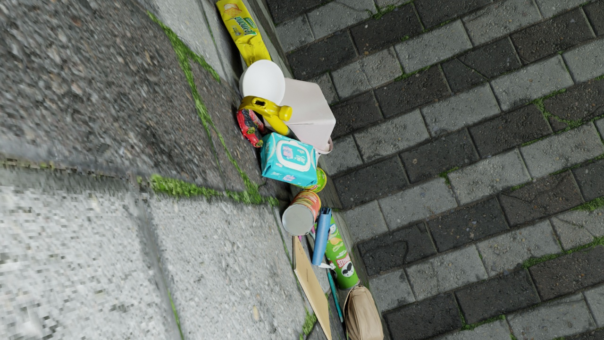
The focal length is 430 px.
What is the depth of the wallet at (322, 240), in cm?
110.0
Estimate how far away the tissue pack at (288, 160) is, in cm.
91.9
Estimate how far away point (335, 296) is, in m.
1.204
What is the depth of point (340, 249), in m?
1.301
